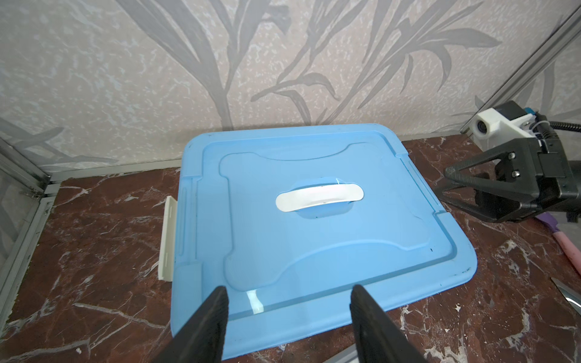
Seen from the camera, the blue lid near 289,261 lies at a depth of 206mm.
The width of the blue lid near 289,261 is 328mm.
